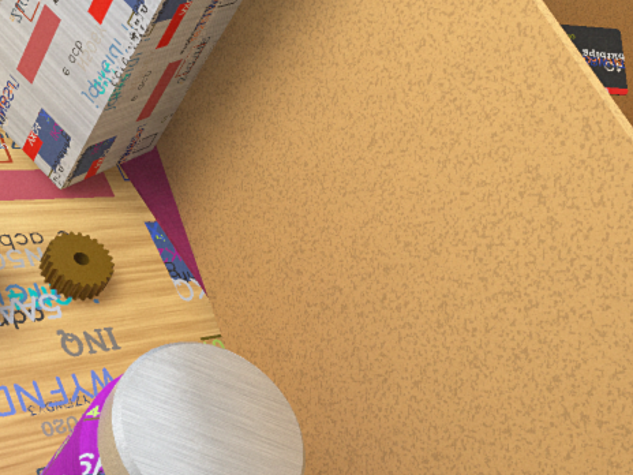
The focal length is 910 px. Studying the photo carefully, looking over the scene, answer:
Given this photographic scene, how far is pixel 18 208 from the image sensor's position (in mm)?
422

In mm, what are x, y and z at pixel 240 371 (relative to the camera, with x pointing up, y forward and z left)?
(-43, 289, 24)

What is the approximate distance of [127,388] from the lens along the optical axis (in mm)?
263

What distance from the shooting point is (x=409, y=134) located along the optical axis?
1.111ft

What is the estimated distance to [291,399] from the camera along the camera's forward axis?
0.388 metres

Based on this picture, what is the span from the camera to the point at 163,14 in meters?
0.378

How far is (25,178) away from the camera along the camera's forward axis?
1.430 feet

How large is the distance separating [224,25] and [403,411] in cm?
20.9

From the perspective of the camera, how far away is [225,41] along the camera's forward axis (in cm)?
44.7

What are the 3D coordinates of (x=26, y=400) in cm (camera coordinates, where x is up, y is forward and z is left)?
(-6.4, 36.2, 11.4)

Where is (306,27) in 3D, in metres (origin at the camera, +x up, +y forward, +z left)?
(0.091, 0.394, 0.004)

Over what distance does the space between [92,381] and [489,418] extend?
173 millimetres

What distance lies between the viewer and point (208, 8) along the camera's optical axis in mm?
407

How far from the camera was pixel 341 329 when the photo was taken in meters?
0.364

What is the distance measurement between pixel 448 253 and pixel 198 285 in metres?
0.169
